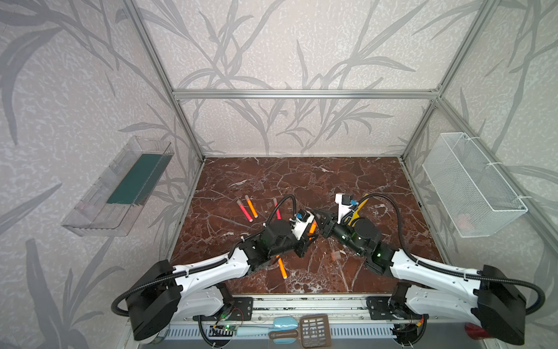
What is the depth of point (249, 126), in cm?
112.2
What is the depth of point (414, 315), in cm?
63.6
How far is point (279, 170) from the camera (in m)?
1.178
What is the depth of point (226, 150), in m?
1.249
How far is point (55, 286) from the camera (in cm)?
51.7
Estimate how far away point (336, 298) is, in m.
0.787
